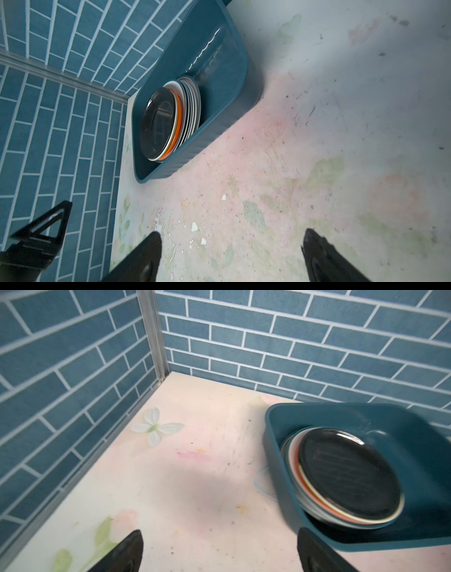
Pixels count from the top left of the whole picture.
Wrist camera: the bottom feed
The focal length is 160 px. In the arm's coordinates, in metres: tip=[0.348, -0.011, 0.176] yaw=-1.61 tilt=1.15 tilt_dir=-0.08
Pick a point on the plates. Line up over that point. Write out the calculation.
Plates: pixel (349, 476)
Where the gripper would land: (207, 562)
Error right in the picture ≈ 0.229 m
Error up in the picture ≈ 0.104 m
Picture right, in the arm's axes = (cos(yaw), sin(yaw)) = (cos(-1.61), sin(-1.61)) = (-0.039, -0.999)
Picture up, in the arm's axes = (-sin(yaw), cos(yaw)) = (0.999, -0.039)
Move = error right × picture right + error up × picture up = 0.229 × (-0.039, -0.999) + 0.104 × (0.999, -0.039) = (0.095, -0.233) m
Goal = tip + move = (0.348, -0.011) + (0.095, -0.233) = (0.443, -0.244) m
Distance to move = √(0.095² + (-0.233)²) = 0.252 m
Lined up already (within 0.02 m)? 0.252 ≥ 0.02, so no
